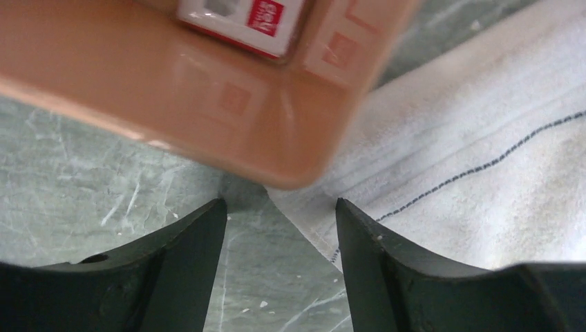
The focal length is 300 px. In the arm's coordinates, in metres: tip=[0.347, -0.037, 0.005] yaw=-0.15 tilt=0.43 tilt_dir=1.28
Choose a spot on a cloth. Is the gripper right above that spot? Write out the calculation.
Cloth: pixel (458, 165)
Spot straight below the gripper: (280, 202)
Gap right in the image: about 0.088 m
Gap up in the image: about 0.017 m
Image right, in the arm's axes = (cos(yaw), sin(yaw)) = (cos(-0.15), sin(-0.15)) = (0.989, -0.149)
Image up, in the arm's axes = (-sin(yaw), cos(yaw)) = (0.149, 0.989)
Move = gap right * image right + gap up * image up = 0.088 * (0.989, -0.149) + 0.017 * (0.149, 0.989) = (0.090, 0.004) m
Goal = tip + move = (0.347, -0.037) + (0.090, 0.004) = (0.437, -0.033) m
Distance to move = sqrt(0.090^2 + 0.004^2) = 0.090 m
Lined up (within 0.02 m)? 0.090 >= 0.02, so no
